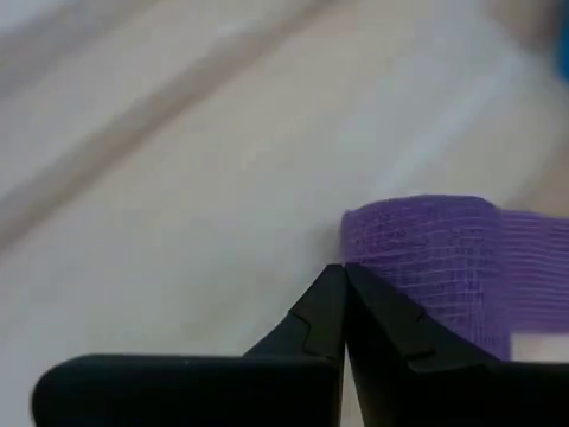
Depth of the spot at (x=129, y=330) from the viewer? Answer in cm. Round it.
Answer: 12 centimetres.
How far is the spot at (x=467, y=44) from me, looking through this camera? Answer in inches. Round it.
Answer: 7 inches.
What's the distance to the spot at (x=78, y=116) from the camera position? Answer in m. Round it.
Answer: 0.13 metres.
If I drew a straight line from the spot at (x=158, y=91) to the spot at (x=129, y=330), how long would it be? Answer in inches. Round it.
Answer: 3 inches.
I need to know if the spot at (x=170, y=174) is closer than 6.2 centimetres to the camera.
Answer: No.
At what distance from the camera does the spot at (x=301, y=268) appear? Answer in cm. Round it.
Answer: 14 centimetres.
